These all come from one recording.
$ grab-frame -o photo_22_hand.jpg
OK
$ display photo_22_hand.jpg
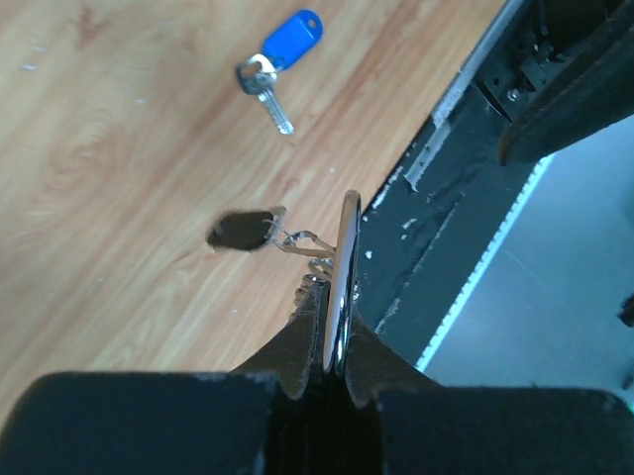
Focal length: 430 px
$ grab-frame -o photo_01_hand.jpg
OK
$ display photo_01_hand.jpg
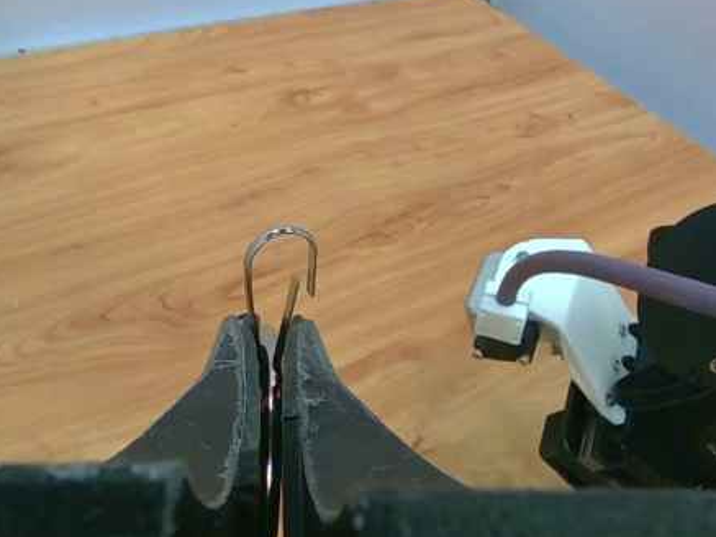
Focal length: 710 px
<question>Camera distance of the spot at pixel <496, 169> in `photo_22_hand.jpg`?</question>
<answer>Roughly 365 millimetres</answer>
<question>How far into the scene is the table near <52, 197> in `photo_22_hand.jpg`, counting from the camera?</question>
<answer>Roughly 239 millimetres</answer>
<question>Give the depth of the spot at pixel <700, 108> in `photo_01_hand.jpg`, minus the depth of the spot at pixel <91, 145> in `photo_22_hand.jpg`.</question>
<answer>581 millimetres</answer>
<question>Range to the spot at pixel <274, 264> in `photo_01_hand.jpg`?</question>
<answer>Roughly 512 millimetres</answer>
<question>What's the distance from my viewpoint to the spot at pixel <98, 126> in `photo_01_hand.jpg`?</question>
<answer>Roughly 579 millimetres</answer>
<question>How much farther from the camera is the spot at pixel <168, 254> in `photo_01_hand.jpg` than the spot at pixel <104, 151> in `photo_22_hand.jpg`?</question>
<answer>247 millimetres</answer>
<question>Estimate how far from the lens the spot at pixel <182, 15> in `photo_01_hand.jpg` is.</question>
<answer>Roughly 736 millimetres</answer>
